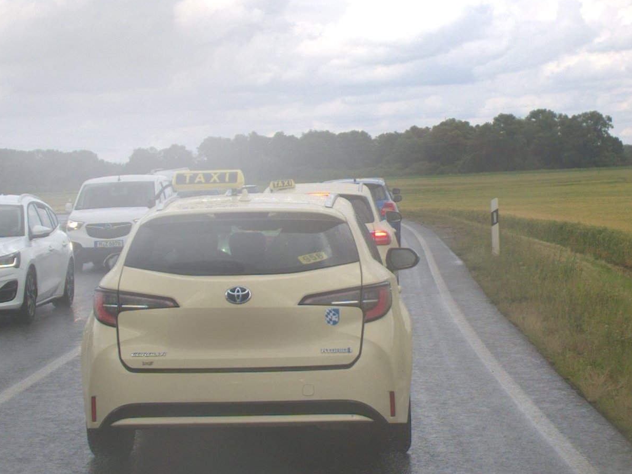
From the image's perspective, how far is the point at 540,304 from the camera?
20433mm

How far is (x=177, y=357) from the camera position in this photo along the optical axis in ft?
28.9

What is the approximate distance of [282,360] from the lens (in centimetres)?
876

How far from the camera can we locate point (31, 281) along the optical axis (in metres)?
20.1

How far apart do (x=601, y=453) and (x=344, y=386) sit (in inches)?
77.7

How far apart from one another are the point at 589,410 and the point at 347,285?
3328 millimetres

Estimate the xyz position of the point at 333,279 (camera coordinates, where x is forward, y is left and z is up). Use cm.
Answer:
(882, -9, -21)

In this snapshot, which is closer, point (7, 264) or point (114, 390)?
point (114, 390)

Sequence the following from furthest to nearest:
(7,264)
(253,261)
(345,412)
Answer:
1. (7,264)
2. (253,261)
3. (345,412)

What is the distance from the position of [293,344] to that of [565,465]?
1799 mm

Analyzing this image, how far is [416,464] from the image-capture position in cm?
925

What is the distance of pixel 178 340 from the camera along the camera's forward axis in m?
8.77

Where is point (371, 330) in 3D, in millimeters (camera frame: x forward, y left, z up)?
(8838, -269, -454)

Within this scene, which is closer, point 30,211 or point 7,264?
point 7,264

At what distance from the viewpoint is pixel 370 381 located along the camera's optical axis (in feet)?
28.8

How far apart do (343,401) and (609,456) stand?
201 centimetres

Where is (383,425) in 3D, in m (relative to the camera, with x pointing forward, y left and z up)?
(8.93, -0.33, -0.93)

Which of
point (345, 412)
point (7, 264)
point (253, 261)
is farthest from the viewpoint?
point (7, 264)

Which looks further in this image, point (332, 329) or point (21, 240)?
point (21, 240)

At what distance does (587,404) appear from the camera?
12375 mm

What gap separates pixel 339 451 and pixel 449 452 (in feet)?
2.76

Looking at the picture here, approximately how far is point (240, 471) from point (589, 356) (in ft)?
20.7

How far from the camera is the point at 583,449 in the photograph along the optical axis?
1024 cm
